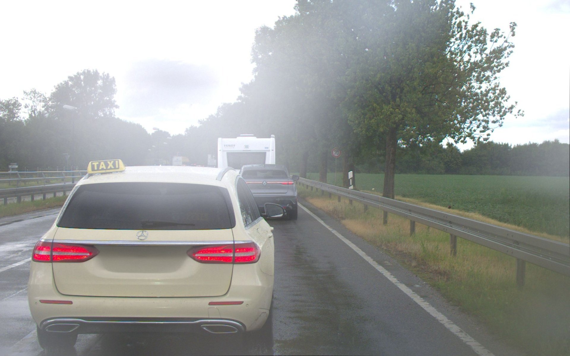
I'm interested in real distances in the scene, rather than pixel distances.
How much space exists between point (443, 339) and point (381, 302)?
2.27 meters

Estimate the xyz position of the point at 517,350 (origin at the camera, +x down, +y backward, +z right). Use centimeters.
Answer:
(143, -828, 190)

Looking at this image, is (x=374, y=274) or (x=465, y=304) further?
(x=374, y=274)

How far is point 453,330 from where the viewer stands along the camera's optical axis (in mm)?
9298

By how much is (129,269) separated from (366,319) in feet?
12.5

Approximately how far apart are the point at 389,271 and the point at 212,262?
7.53m

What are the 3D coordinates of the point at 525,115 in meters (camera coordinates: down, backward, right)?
(-2.63, -46.03, 10.99)

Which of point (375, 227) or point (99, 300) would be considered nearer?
point (99, 300)

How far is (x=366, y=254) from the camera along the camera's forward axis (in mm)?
16800

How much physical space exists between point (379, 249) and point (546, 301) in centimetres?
703

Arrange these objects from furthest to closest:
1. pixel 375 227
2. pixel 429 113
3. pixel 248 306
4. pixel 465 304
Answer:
1. pixel 429 113
2. pixel 375 227
3. pixel 465 304
4. pixel 248 306

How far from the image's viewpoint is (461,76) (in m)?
42.8

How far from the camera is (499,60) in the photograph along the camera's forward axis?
43152 millimetres

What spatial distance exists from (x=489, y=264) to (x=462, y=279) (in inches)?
97.9

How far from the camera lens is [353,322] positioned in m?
9.72

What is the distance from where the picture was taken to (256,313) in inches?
275

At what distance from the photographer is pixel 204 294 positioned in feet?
23.0

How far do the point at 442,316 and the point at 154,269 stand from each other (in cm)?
415

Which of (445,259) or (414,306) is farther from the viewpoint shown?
(445,259)

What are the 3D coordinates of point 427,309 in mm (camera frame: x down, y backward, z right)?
(1390, -10553, 1500)

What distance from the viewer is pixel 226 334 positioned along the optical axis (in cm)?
697

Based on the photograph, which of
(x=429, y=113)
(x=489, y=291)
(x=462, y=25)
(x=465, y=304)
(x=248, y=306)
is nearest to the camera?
(x=248, y=306)

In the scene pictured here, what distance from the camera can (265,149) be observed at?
1569 inches
